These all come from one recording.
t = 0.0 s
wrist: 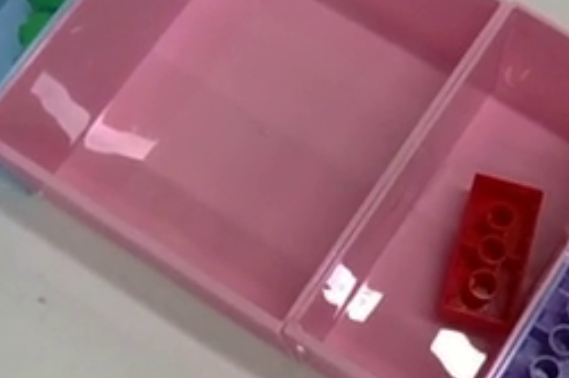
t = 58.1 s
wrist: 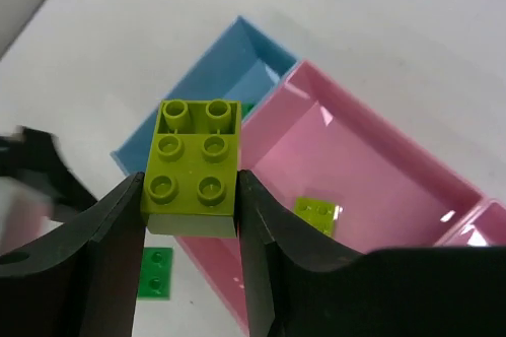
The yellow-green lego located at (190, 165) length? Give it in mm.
49

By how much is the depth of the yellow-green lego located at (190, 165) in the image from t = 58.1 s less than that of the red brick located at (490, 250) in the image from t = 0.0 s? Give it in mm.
264

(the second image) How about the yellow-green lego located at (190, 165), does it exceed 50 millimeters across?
no

